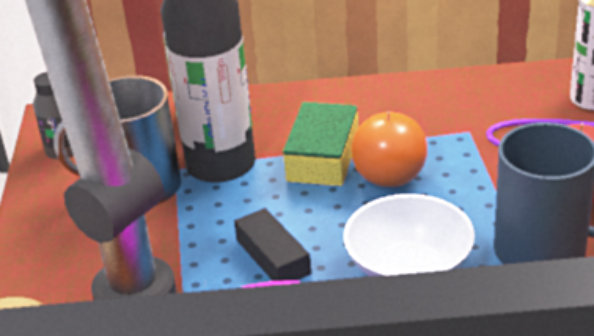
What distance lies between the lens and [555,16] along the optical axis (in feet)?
5.327

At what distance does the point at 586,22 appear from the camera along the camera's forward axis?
1164 millimetres

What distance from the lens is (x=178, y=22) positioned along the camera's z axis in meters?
1.055

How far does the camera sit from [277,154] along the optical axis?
1196 millimetres

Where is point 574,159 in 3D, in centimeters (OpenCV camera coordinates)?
(25.4, -0.8, 101.3)

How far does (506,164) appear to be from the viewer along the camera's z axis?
963mm

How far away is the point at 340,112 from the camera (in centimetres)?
117.9

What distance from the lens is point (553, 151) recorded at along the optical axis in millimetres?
1023

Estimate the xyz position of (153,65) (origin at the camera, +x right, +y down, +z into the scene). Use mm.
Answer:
(-211, -151, 1637)

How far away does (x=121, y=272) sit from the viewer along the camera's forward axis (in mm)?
962

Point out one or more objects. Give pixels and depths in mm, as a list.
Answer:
- sponge [321,143]: 1134 mm
